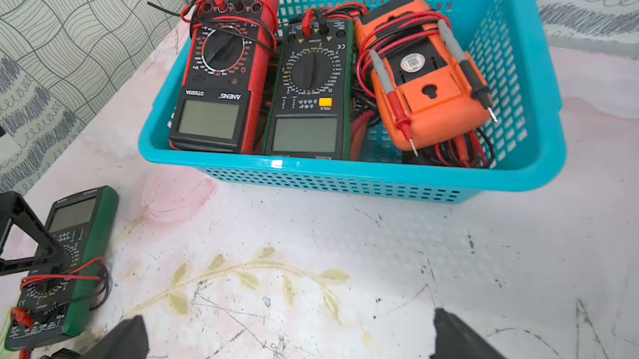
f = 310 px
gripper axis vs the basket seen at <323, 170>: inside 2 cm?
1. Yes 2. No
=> 2
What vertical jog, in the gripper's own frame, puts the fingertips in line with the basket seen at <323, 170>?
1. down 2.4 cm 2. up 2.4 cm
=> 1
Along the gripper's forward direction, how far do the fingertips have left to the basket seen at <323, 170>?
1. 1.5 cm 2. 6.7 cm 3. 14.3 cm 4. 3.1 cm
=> 3
